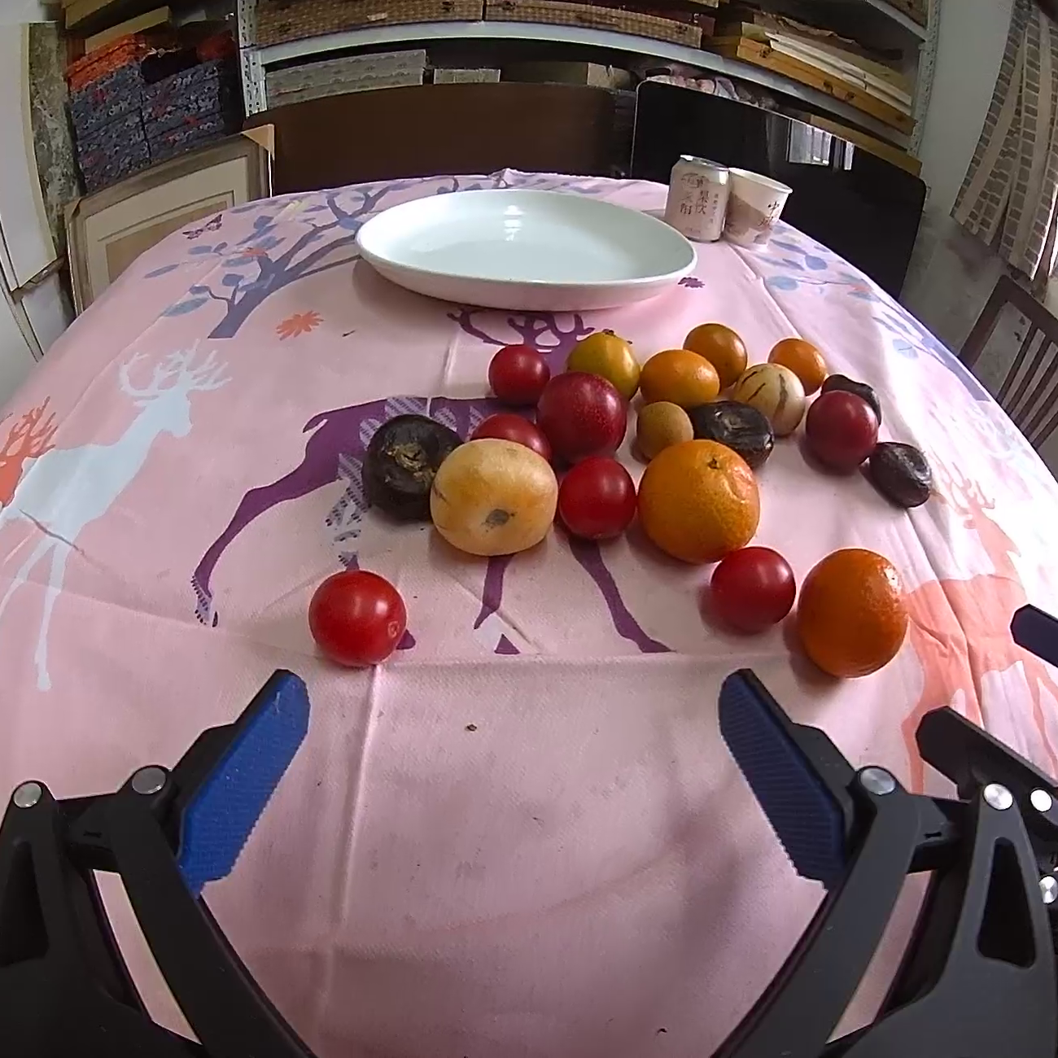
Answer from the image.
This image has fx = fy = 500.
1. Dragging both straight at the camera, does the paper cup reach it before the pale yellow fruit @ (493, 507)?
no
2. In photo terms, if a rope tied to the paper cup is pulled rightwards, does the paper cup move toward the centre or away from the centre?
away from the centre
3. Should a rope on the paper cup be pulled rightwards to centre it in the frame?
no
